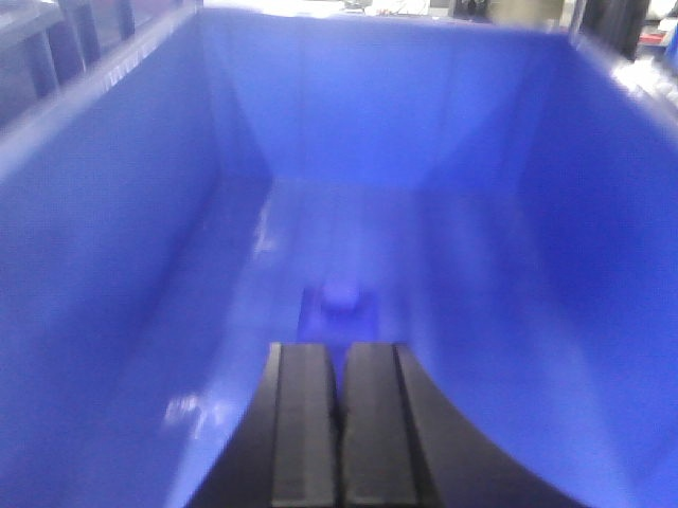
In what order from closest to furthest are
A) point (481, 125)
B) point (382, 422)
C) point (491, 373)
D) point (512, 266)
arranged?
point (382, 422), point (491, 373), point (512, 266), point (481, 125)

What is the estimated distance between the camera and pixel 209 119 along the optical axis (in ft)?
1.635

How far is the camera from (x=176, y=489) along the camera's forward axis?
0.283 metres

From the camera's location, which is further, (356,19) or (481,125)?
(481,125)

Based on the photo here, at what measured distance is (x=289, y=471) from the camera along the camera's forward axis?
0.074 m

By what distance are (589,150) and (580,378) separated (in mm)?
163

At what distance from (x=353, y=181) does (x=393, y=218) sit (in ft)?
0.228

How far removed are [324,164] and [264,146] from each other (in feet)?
0.206

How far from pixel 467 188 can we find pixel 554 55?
0.142m

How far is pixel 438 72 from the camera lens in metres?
0.473

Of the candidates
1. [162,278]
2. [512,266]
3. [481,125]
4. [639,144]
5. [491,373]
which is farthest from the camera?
[481,125]

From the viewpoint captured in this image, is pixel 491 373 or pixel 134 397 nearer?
pixel 134 397

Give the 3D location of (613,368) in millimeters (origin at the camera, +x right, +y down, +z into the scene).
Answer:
(170, 82, 329)

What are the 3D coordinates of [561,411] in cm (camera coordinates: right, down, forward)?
(14.1, 11.0, 33.4)

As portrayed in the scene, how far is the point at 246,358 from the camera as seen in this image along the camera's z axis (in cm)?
35.6

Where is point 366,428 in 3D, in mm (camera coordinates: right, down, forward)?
(5, 32, 87)

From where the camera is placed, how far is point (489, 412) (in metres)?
0.332

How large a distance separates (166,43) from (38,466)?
292 millimetres

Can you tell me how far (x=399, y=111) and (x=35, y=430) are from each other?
1.240 feet

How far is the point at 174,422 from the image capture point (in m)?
0.315

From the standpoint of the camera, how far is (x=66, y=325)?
28.3 centimetres

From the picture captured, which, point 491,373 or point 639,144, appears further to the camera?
point 491,373

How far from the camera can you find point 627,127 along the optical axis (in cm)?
34.1
